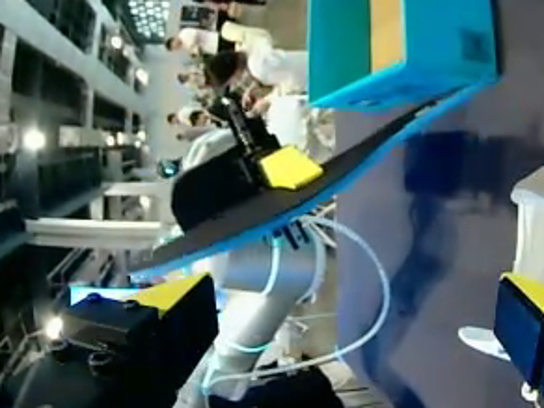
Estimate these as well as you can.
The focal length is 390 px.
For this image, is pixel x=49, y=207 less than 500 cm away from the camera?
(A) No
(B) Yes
(A)
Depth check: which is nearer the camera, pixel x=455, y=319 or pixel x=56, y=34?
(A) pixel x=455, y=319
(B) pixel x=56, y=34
(A)
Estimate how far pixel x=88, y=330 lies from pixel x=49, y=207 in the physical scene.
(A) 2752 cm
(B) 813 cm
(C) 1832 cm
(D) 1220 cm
(B)
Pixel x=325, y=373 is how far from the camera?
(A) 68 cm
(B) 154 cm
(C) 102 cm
(C)
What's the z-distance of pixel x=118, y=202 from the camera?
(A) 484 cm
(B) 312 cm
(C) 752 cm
(C)
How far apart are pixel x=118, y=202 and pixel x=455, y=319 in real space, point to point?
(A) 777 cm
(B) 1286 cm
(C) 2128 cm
(A)
